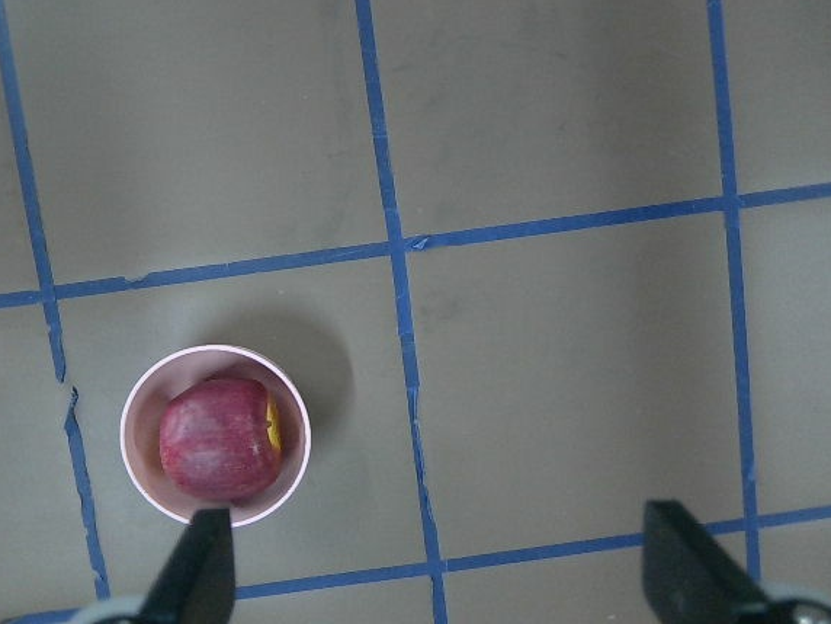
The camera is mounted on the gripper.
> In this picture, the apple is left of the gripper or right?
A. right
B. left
B
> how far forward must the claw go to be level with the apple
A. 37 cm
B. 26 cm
B
